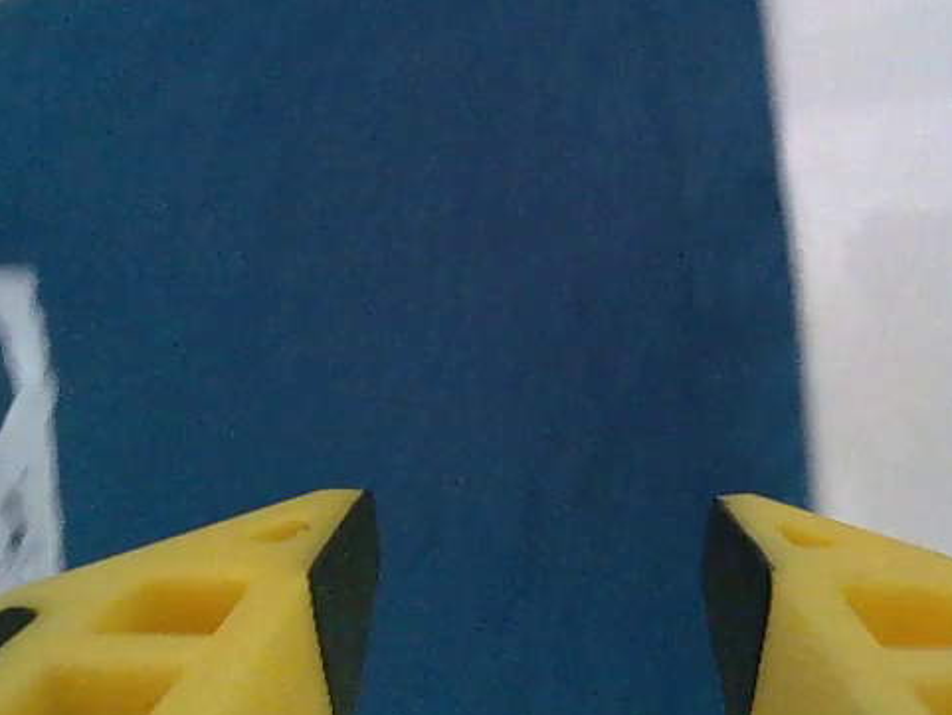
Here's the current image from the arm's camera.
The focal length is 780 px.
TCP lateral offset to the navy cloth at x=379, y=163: 5 cm to the left
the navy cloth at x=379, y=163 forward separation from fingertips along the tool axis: 16 cm
